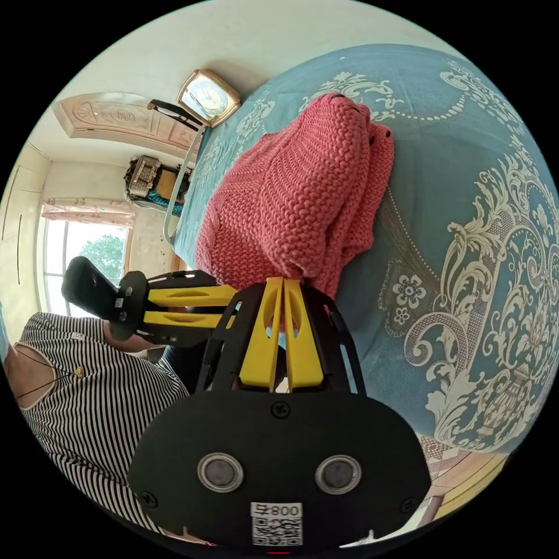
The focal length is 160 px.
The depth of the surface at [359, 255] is 20 centimeters.
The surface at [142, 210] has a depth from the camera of 199 centimeters.
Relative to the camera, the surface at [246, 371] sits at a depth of 6 centimeters.
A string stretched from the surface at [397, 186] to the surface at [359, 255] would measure 11 centimeters.
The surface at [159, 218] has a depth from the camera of 228 centimeters.
